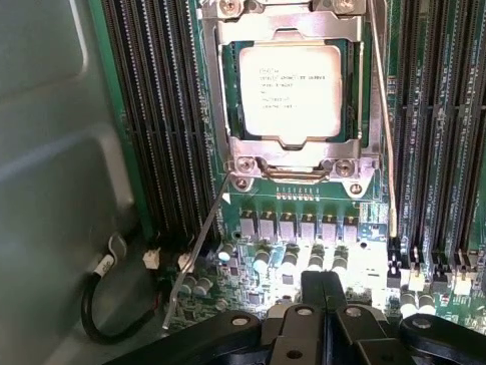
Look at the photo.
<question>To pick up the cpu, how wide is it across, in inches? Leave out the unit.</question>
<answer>1.7</answer>
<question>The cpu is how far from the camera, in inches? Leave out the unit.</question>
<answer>6.5</answer>
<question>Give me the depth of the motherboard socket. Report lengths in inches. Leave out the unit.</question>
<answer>6.8</answer>
